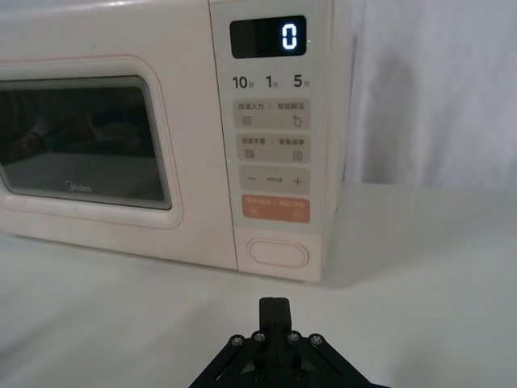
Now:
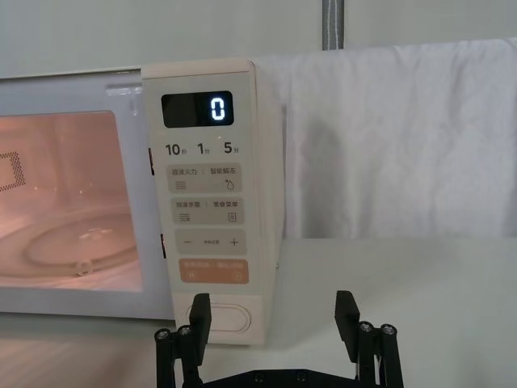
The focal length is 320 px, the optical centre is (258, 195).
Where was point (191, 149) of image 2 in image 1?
[258, 82]
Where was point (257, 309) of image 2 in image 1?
[315, 248]
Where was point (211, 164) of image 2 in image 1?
[279, 99]
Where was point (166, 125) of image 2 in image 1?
[234, 56]
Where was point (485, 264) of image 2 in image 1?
out of view
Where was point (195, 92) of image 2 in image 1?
[266, 17]
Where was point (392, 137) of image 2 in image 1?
[479, 74]
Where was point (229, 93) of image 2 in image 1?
[303, 18]
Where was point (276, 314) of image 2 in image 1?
[332, 254]
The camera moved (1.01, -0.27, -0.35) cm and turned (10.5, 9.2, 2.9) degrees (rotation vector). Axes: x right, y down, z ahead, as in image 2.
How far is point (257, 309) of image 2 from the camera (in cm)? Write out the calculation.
Match in image 1: (315, 248)
Lens distortion: small
With the camera's turn undone = (315, 248) rotated by (-10.5, -9.2, -2.9) degrees = (269, 308)
Parallax in x = 269 − 257 = 12 px
Pixels from centre = 269 − 258 = 11 px
Depth = (focal length × move right − pixels from centre × move ahead) / parallax = (320 × 1.01 − 11 × (-0.35)) / 12 = (323.2 − (-3.85)) / 12 = 327.05 / 12 = 27.3 cm
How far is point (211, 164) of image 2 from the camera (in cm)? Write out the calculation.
Match in image 1: (279, 99)
Lens distortion: small
With the camera's turn undone = (279, 99) rotated by (-10.5, -9.2, -2.9) degrees = (224, 161)
Parallax in x = 224 − 211 = 13 px
Pixels from centre = 224 − 258 = -34 px
Depth = (focal length × move right − pixels from centre × move ahead) / parallax = (320 × 1.01 − (-34) × (-0.35)) / 13 = (323.2 − 11.9) / 13 = 311.3 / 13 = 23.9 cm
